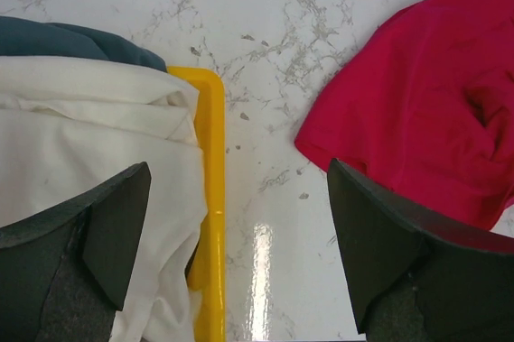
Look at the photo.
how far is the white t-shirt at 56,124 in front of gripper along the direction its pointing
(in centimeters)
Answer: 6.6 centimeters
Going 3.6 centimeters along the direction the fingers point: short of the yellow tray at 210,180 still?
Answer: Yes
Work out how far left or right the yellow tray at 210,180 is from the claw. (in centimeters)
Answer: 2.3 centimeters to the left
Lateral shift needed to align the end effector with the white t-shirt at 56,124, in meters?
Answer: 0.118 meters to the left
